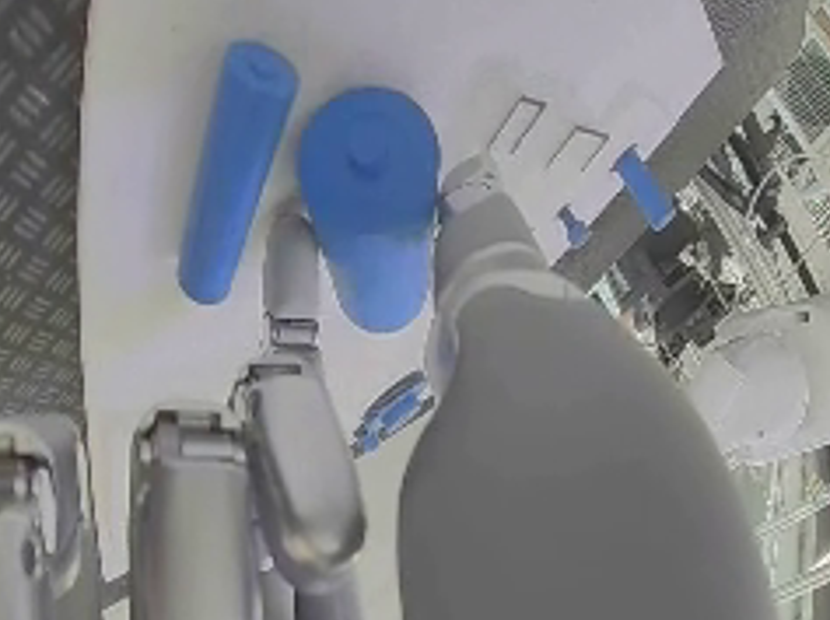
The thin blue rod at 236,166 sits 8.5 cm from the camera.
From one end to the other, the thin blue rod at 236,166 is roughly 5.0 cm.
